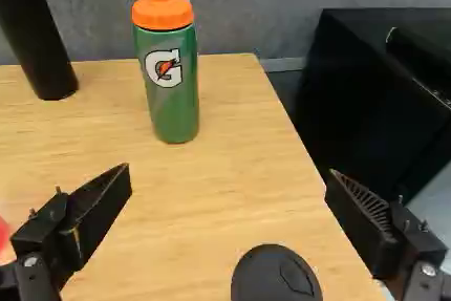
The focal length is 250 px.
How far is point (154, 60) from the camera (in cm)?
29.4
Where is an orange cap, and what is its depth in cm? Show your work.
Location: (160, 12)
Opposite edges: (132, 7), (191, 7)
Size in pixels = 191 - 132 = 59 px
Physical size ≈ 6.4 cm
Distance from the camera = focal length · physical size / size in pixels = 250 · 6.4 / 59 = 27.1 cm
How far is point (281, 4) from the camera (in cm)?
59.8
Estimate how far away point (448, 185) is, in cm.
38.5
